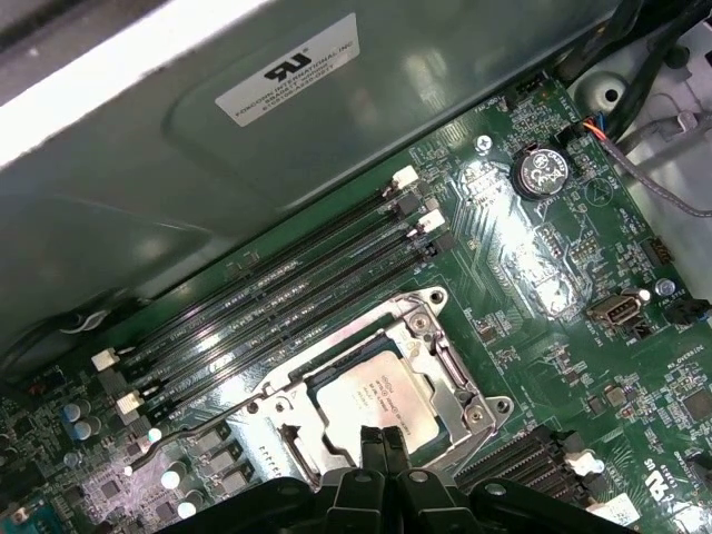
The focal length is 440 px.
Q: how far is it pixel (x=233, y=140) to pixel (x=572, y=306)
a) 8.2cm b) 15.9cm
A: b
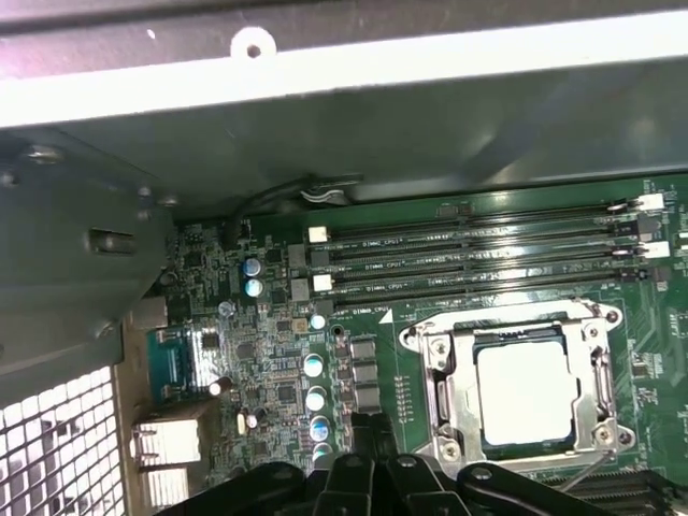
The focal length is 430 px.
Q: how far is it pixel (x=13, y=185) to pixel (x=190, y=142)
a) 1.9cm b) 3.5cm c) 1.0cm d) 0.5cm
A: b
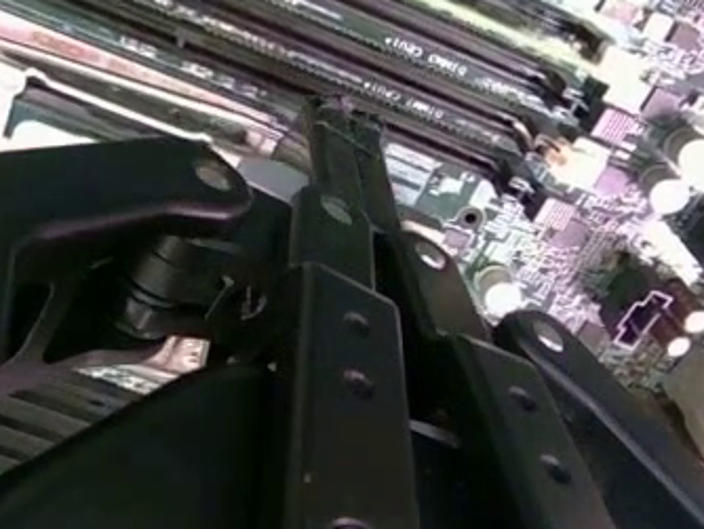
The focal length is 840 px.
Q: how far is it pixel (x=563, y=7) to pixel (x=171, y=95)
a) 14.8cm b) 50.9cm c) 8.0cm d) 27.5cm
A: c
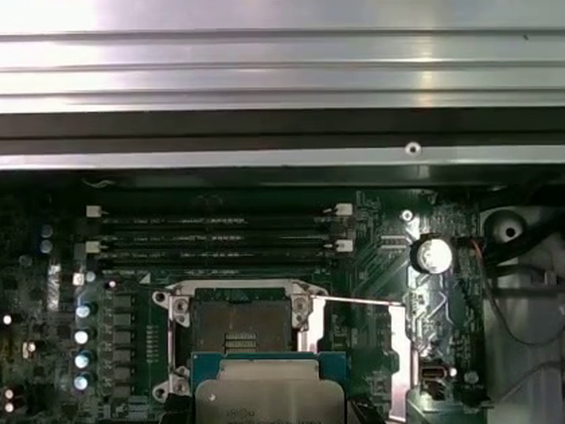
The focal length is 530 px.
Q: how far is it pixel (x=276, y=199) to pixel (x=510, y=294)
a) 10.6cm b) 15.8cm
A: b
